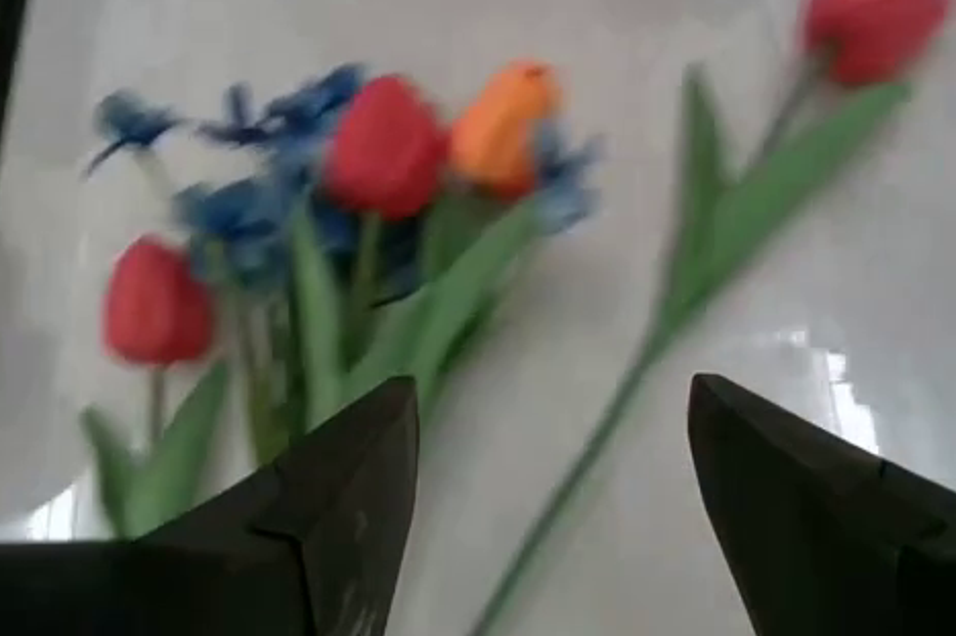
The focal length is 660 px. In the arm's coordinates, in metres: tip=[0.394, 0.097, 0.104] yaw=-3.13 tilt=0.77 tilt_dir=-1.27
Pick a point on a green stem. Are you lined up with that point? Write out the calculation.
Green stem: at (619, 405)
Spot straight below the gripper: (617, 472)
Gap right in the image ≈ 0.002 m
Gap up in the image ≈ 0.020 m
Image right, in the arm's axes = (cos(yaw), sin(yaw)) = (cos(-3.13), sin(-3.13)) = (-1.000, -0.012)
Image up, in the arm's axes = (-sin(yaw), cos(yaw)) = (0.012, -1.000)
Move = gap right * image right + gap up * image up = 0.002 * (-1.000, -0.012) + 0.020 * (0.012, -1.000) = (-0.002, -0.020) m
Target = tip + move = (0.394, 0.097) + (-0.002, -0.020) = (0.392, 0.077) m
Distance to move = sqrt((-0.002)^2 + (-0.020)^2) = 0.02010 m
Lined up (within 0.02 m)? 0.02010 >= 0.02, so no
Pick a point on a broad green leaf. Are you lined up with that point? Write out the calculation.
Broad green leaf: at (168, 477)
Spot straight below the gripper: (617, 472)
Gap right in the image ≈ -0.146 m
Gap up in the image ≈ 0.000 m
Image right, in the arm's axes = (cos(yaw), sin(yaw)) = (cos(-3.13), sin(-3.13)) = (-1.000, -0.012)
Image up, in the arm's axes = (-sin(yaw), cos(yaw)) = (0.012, -1.000)
Move = gap right * image right + gap up * image up = -0.146 * (-1.000, -0.012) + 0.000 * (0.012, -1.000) = (0.146, 0.002) m
Target = tip + move = (0.394, 0.097) + (0.146, 0.002) = (0.540, 0.099) m
Distance to move = sqrt(0.146^2 + 0.002^2) = 0.146 m
Lined up (within 0.02 m)? 0.146 >= 0.02, so no
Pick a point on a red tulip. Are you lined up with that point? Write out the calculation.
Red tulip: at (160, 303)
Spot straight below the gripper: (617, 472)
Gap right in the image ≈ -0.147 m
Gap up in the image ≈ 0.056 m
Image right, in the arm's axes = (cos(yaw), sin(yaw)) = (cos(-3.13), sin(-3.13)) = (-1.000, -0.012)
Image up, in the arm's axes = (-sin(yaw), cos(yaw)) = (0.012, -1.000)
Move = gap right * image right + gap up * image up = -0.147 * (-1.000, -0.012) + 0.056 * (0.012, -1.000) = (0.148, -0.054) m
Target = tip + move = (0.394, 0.097) + (0.148, -0.054) = (0.542, 0.043) m
Distance to move = sqrt(0.148^2 + (-0.054)^2) = 0.158 m
Lined up (within 0.02 m)? 0.158 >= 0.02, so no
